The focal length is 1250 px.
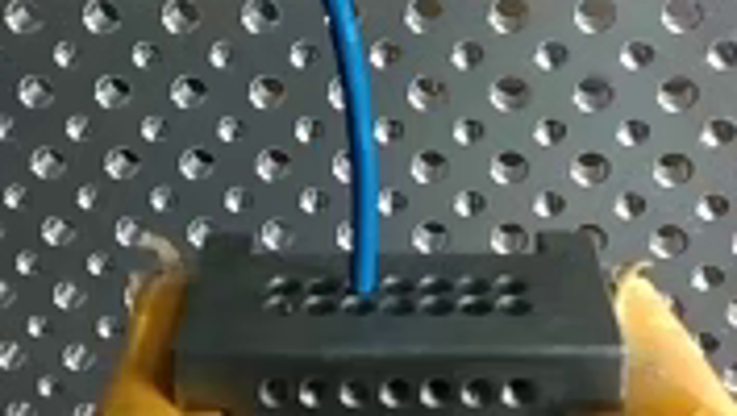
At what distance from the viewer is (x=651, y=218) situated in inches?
12.40

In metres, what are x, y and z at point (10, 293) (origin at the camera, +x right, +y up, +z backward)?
(-0.099, -0.024, -0.351)

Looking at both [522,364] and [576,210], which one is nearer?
[522,364]

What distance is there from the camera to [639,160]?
308 mm

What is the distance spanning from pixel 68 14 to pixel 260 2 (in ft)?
0.157

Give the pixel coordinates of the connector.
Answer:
[405, 339]

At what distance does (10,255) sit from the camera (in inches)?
13.48

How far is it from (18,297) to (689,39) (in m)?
0.192

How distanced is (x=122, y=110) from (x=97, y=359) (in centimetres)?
7.8

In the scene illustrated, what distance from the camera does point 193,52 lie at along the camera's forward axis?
0.309 m

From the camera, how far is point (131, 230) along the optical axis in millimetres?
335

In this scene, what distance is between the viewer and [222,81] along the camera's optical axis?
311mm

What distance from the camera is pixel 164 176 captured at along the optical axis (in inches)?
12.83

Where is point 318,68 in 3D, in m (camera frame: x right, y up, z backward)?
(-0.012, 0.034, -0.306)

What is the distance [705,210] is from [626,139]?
28 millimetres

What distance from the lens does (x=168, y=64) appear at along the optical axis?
0.311m
